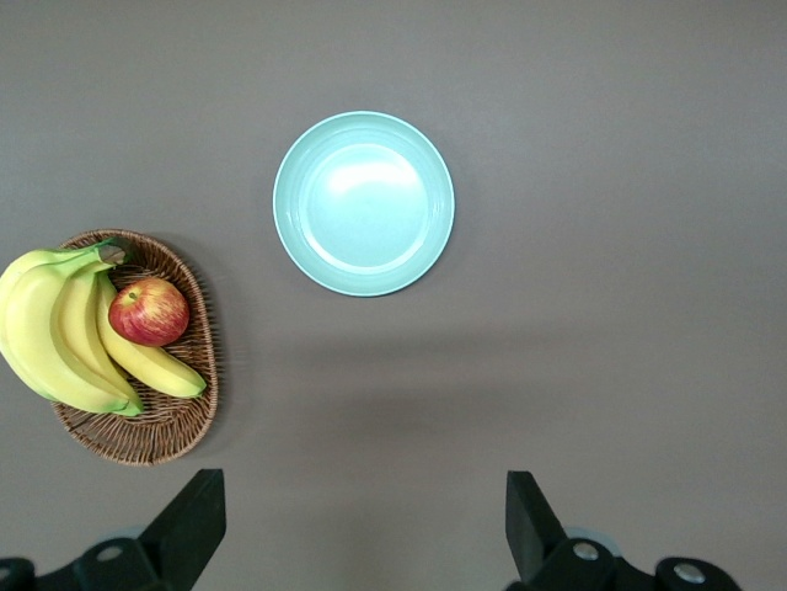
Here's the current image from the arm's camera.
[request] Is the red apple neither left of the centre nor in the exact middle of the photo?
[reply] no
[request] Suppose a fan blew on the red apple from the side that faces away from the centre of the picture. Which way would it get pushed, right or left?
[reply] right
